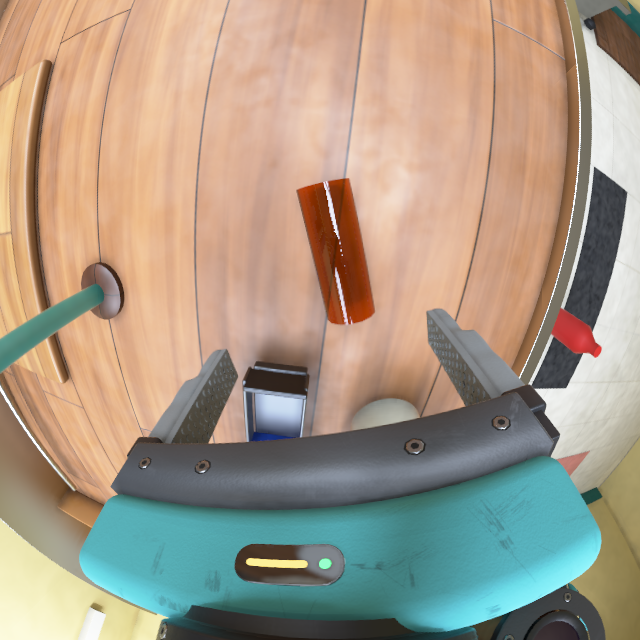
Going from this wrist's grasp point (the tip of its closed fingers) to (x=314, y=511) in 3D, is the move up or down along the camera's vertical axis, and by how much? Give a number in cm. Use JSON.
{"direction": "down", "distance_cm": 2.2}

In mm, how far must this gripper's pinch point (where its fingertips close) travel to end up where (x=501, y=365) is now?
90

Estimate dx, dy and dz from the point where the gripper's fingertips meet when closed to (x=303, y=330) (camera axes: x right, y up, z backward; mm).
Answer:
(-20, 4, -121)

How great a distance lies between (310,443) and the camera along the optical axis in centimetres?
6.2

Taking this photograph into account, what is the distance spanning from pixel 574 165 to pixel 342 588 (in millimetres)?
354

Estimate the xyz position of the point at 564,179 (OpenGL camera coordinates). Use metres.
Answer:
(0.258, 0.148, -0.193)

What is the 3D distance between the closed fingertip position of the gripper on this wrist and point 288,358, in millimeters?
142

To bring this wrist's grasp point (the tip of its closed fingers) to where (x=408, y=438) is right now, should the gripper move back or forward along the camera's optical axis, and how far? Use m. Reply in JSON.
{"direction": "back", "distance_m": 0.096}

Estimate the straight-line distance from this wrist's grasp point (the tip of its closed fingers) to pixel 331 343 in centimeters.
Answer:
12.7

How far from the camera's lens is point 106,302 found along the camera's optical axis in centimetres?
25.5

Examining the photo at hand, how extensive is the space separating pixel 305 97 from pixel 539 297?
0.308 metres

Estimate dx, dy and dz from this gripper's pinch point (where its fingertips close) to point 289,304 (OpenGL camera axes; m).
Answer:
(-0.032, 0.029, -0.111)

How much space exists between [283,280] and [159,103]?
0.219m

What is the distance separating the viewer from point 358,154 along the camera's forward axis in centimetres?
20.6

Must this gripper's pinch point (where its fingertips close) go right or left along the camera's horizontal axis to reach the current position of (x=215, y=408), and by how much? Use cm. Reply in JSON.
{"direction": "left", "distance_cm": 5.4}

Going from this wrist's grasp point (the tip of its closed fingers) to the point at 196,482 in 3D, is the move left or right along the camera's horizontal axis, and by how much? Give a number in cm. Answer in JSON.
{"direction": "left", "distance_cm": 3.3}

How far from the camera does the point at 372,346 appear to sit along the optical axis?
0.913 feet

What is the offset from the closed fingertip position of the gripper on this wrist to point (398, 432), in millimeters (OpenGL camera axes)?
(14, -11, 93)

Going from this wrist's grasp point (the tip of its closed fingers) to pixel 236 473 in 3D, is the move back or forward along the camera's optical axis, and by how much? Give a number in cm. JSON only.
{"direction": "back", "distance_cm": 9.5}

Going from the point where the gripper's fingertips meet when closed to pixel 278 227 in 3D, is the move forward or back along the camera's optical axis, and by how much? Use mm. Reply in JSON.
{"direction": "forward", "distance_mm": 82}
